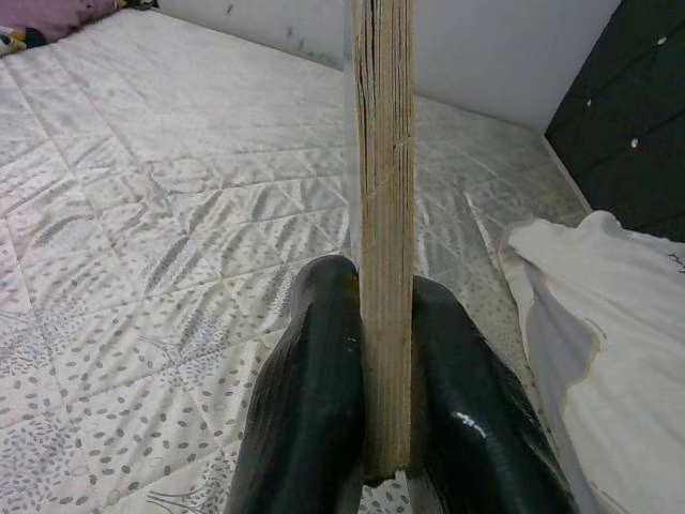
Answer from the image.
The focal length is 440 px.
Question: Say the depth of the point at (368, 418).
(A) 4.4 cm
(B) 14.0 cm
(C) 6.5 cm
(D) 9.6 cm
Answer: C

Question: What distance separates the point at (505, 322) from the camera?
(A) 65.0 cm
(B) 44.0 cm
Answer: A

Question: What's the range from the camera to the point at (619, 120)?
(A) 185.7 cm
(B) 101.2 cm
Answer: B

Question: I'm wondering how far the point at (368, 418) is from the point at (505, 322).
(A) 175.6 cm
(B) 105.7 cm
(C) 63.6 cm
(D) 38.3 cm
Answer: C

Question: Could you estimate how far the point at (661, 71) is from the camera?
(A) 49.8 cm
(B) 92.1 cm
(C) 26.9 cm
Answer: B

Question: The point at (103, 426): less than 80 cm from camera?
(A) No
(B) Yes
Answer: B

